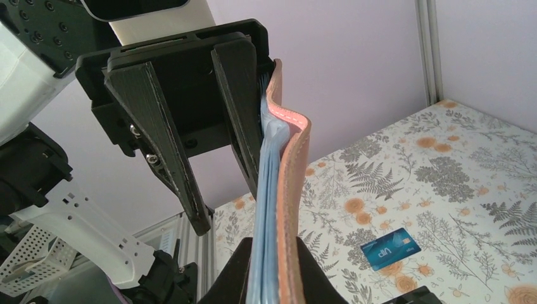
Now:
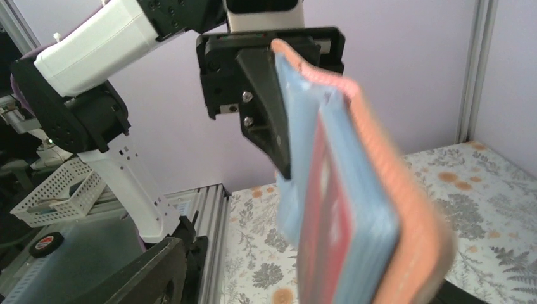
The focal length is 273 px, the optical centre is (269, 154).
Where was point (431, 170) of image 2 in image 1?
[408, 138]
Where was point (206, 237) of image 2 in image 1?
[195, 263]
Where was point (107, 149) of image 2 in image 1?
[47, 201]
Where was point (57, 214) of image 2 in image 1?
[37, 276]
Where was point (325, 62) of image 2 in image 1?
moved
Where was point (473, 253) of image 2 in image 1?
[466, 215]
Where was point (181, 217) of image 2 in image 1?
[155, 253]
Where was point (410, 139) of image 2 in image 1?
[382, 113]
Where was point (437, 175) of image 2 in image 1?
[415, 143]
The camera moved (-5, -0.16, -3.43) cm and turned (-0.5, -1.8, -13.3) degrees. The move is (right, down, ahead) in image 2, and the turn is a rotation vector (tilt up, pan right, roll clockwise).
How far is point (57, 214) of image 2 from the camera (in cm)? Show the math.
In image 1: (37, 276)
Lens distortion: small
With the camera's turn undone = (37, 276) rotated by (0.5, 1.8, 13.3) degrees = (31, 216)
Shift in x = 31 − 57 = -26 px
Pixels from centre = 31 − 269 = -238 px
Depth = (focal length × move right − pixels from centre × move ahead) ÷ shift = (273 × (-5) − (-238) × (-3.43)) ÷ (-26) = (-1365 − 816.34) ÷ (-26) = -2181.34 ÷ (-26) = 83.9 cm
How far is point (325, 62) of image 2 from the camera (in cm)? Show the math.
In image 1: it moved, so can't triangulate
Depth by eye ≈ 19.6 cm
